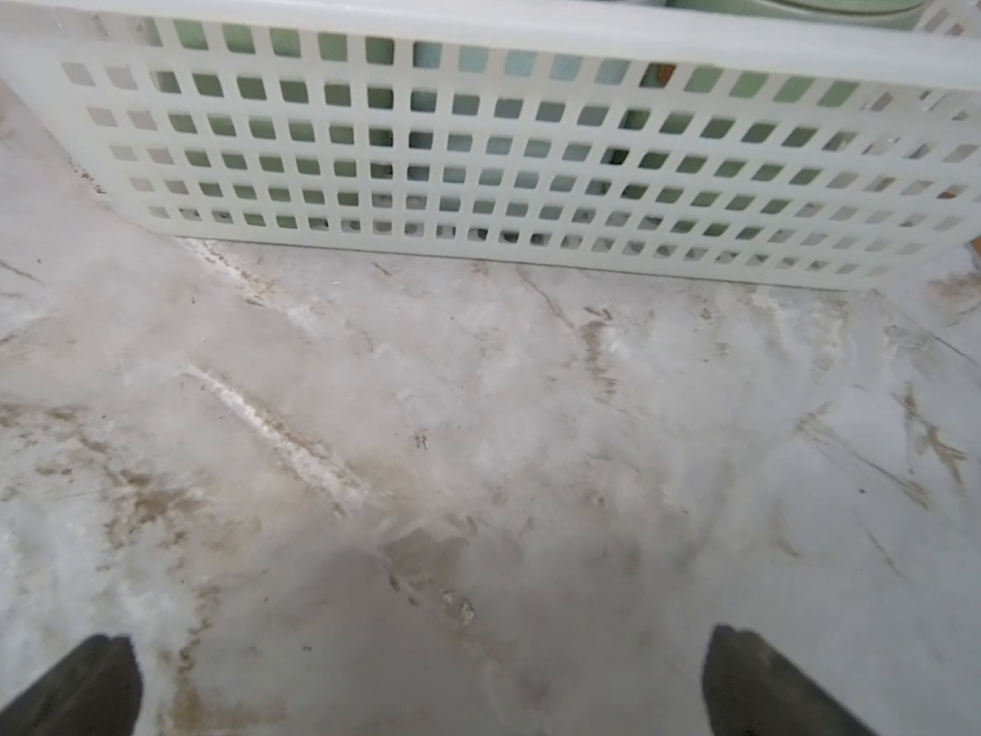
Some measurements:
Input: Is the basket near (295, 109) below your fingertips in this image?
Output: No.
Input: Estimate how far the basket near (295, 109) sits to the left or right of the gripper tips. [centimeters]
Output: My estimate is 3.5 centimeters left.
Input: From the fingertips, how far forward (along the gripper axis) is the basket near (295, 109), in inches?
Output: About 3.9 inches.
